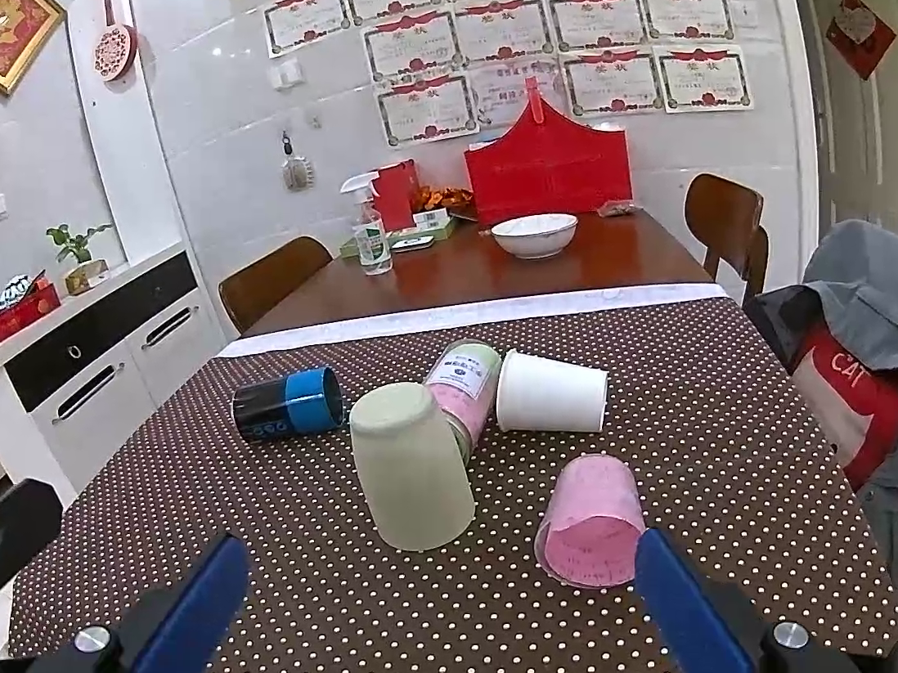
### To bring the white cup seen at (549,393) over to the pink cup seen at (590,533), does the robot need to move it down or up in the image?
down

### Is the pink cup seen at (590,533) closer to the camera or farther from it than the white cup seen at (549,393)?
closer

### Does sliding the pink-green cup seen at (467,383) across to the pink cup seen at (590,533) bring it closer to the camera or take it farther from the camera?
closer

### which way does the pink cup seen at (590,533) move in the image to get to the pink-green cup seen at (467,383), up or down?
up

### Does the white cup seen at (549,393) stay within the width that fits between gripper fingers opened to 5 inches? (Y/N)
Y

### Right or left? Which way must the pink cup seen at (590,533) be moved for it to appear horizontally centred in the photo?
left

